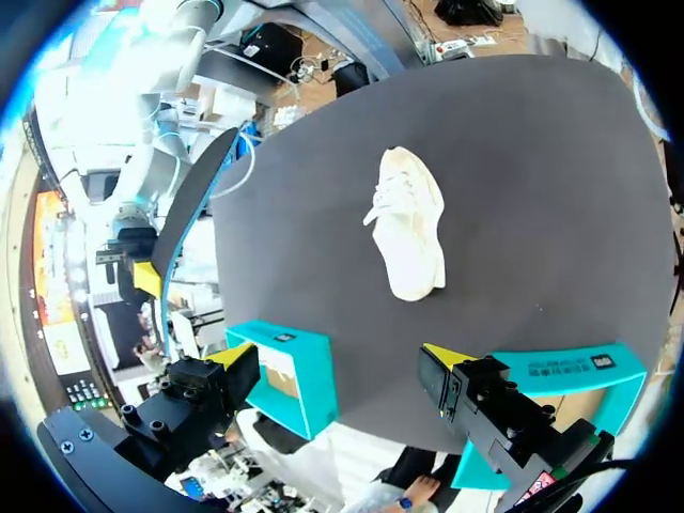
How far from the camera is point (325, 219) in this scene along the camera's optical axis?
1.844ft

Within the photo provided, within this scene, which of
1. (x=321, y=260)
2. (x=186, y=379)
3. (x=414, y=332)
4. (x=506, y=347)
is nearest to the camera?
(x=186, y=379)

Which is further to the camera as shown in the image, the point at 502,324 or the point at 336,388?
the point at 336,388

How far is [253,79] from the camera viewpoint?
4.722 feet

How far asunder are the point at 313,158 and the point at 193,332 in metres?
1.836

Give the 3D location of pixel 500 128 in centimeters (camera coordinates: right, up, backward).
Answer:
(31.3, 25.9, -29.8)

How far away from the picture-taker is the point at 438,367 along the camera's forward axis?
0.258ft

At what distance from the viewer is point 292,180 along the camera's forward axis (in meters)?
0.620

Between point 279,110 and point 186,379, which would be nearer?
point 186,379

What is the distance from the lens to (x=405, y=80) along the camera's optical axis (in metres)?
0.389

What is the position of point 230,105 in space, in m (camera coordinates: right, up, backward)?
(-0.963, 1.382, -1.466)

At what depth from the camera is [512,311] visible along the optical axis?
0.327 metres

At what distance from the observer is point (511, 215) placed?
0.317m

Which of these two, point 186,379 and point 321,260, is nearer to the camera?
point 186,379

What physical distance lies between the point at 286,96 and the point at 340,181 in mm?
1803

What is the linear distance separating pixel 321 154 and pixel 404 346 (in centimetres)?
51.9

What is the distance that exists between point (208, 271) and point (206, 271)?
0.206ft

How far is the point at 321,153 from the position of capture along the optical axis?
549 mm

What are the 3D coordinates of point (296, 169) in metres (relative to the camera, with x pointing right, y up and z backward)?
(-0.124, 0.267, -0.606)

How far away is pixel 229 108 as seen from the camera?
147.4cm

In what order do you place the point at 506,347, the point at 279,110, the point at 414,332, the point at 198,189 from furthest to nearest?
the point at 279,110
the point at 414,332
the point at 506,347
the point at 198,189

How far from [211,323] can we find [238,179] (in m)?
1.884

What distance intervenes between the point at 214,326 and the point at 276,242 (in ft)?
6.589
